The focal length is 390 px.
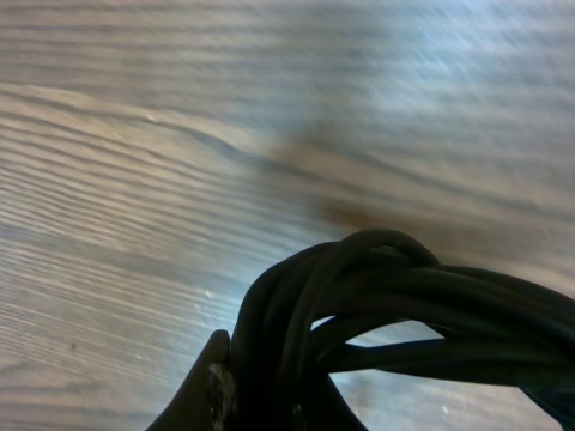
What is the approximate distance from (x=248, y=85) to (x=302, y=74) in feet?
0.073

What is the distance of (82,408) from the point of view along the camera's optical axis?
23.1cm

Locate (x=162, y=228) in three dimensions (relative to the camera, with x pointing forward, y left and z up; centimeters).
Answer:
(18.4, 6.0, -0.6)

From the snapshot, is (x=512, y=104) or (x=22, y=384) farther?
(x=22, y=384)

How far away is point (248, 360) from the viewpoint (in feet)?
0.277

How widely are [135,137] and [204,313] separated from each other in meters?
0.092

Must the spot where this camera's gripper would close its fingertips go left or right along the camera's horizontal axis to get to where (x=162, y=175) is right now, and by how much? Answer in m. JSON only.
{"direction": "left", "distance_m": 0.051}

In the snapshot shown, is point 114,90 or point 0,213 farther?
point 0,213

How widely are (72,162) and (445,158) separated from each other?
6.55 inches

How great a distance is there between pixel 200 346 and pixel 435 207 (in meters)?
0.135

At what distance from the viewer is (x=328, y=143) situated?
161 millimetres

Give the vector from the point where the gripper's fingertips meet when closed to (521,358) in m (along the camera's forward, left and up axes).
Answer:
(-0.001, -0.061, 0.000)

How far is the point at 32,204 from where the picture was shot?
0.190 metres

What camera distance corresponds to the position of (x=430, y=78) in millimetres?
148

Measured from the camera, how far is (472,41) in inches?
5.61

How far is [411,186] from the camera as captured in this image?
162 mm

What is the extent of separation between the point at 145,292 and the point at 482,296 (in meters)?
0.159

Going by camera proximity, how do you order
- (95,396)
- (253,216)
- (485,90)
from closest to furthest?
(485,90) → (253,216) → (95,396)

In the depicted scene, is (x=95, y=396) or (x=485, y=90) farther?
(x=95, y=396)

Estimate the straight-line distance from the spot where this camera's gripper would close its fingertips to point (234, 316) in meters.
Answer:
0.102

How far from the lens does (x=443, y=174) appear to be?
0.158 metres

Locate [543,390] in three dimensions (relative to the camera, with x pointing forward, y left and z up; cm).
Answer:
(9.6, -6.2, -4.2)

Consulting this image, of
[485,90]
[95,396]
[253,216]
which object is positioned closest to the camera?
[485,90]

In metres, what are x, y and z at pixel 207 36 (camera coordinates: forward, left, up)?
(0.154, 0.032, 0.072)

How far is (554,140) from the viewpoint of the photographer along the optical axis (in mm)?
149

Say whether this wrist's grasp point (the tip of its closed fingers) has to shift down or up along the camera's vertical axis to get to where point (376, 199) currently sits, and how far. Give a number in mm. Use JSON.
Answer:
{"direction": "up", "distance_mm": 41}

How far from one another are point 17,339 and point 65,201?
10.0 centimetres
